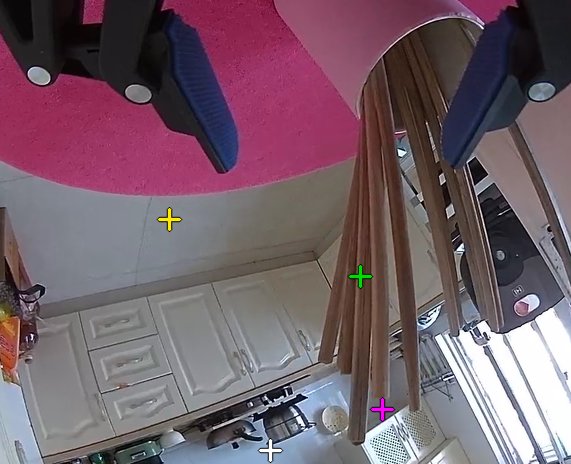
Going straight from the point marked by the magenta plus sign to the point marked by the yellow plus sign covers 2.23 meters.
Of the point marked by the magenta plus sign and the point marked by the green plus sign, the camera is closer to the point marked by the green plus sign.
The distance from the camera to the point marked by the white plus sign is 2.20 meters.
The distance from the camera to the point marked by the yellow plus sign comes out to 1.62 meters.
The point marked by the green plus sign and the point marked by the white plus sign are 2.54 meters apart.
